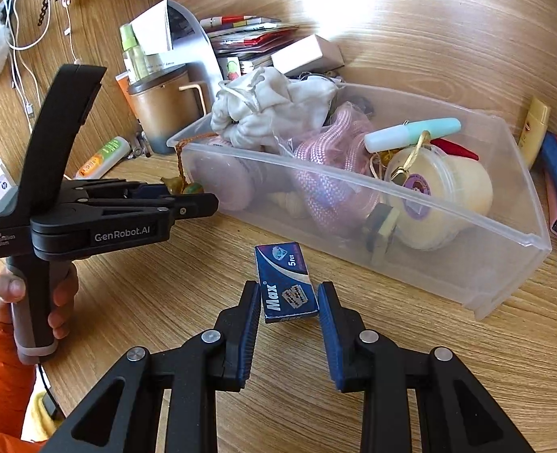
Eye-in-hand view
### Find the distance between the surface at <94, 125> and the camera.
Depth: 12.9 in.

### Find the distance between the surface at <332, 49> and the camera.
Depth: 10.3 in.

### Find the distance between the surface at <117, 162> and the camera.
Depth: 13.4 in.

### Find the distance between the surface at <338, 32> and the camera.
Depth: 10.4 in.

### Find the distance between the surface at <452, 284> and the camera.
Depth: 4.6 in.

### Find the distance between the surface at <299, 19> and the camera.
Depth: 10.7 in.

